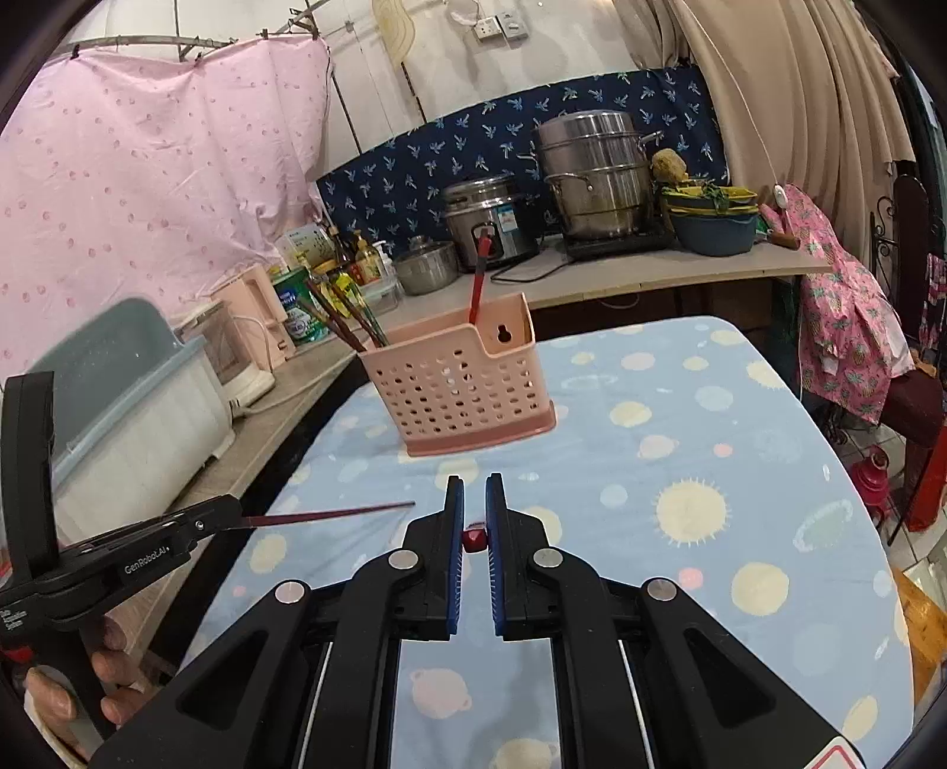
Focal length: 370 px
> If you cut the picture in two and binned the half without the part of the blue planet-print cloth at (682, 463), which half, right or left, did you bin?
Left
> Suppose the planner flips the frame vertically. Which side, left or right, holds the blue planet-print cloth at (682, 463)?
Right
